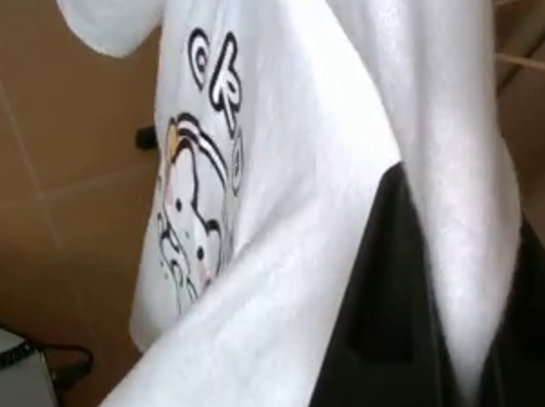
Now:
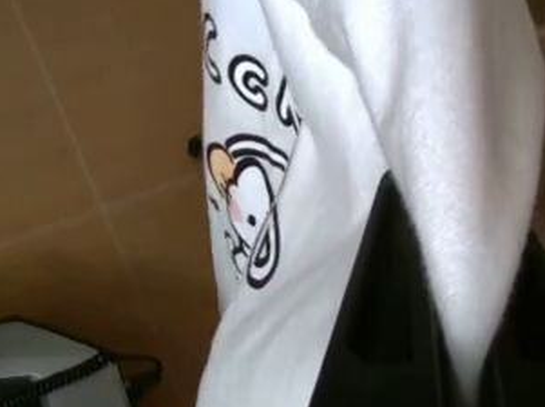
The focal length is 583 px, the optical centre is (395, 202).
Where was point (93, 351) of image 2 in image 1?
[19, 340]
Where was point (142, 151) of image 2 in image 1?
[86, 137]
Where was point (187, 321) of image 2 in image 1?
[123, 314]
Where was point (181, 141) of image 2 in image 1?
[129, 133]
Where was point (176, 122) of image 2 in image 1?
[123, 114]
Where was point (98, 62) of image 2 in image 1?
[45, 43]
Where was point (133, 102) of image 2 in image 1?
[80, 86]
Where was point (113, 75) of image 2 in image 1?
[60, 57]
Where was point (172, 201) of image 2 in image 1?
[116, 191]
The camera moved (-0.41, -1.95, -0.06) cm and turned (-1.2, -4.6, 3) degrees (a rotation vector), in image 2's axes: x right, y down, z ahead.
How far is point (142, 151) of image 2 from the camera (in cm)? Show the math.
In image 1: (86, 137)
Lens distortion: small
Without the rotation = (86, 137) rotated by (1.2, 4.6, -3) degrees = (140, 142)
Disparity in y = 142 - 151 = -9 px, too small to triangulate
Estimated depth ≈ 121.2 cm
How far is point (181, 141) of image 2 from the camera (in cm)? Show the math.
In image 1: (129, 133)
Lens distortion: small
Without the rotation = (129, 133) rotated by (1.2, 4.6, -3) degrees = (180, 135)
Disparity in y = 135 - 141 = -6 px, too small to triangulate
Estimated depth ≈ 124.6 cm
